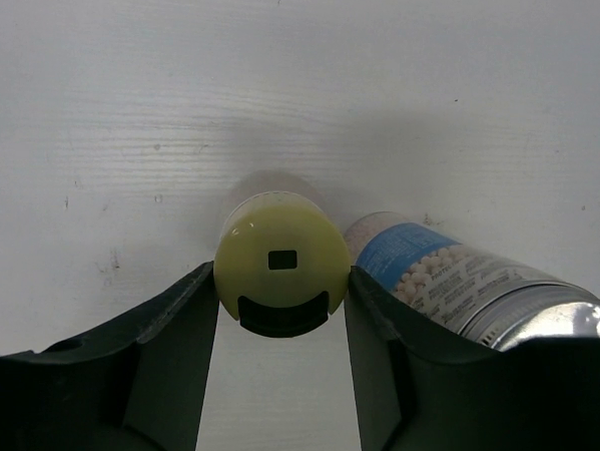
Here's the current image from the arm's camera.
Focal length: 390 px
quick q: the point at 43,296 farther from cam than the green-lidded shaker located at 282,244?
Yes.
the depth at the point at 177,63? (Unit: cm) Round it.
It's 21 cm away.
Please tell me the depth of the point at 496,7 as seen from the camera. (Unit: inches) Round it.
I'd estimate 9 in.
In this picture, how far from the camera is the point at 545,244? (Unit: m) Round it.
The point at 545,244 sits about 0.26 m away.
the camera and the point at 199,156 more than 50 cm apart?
No.
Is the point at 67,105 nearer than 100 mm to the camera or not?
No.
